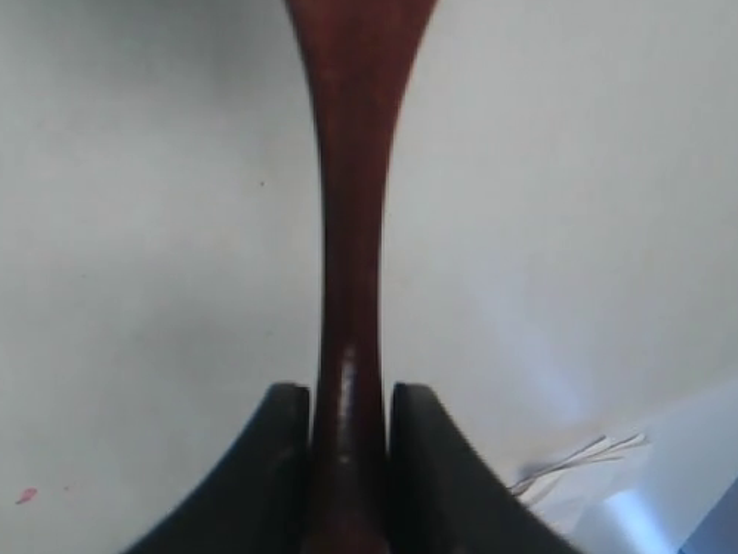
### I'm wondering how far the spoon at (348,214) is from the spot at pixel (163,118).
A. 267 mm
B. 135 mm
B

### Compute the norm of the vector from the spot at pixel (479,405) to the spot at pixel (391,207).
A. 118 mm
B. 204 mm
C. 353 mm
B

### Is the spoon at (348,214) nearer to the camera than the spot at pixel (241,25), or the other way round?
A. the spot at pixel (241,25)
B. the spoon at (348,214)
B

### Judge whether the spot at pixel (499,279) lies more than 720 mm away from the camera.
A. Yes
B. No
B

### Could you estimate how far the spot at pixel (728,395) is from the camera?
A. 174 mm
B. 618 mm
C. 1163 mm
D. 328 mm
B

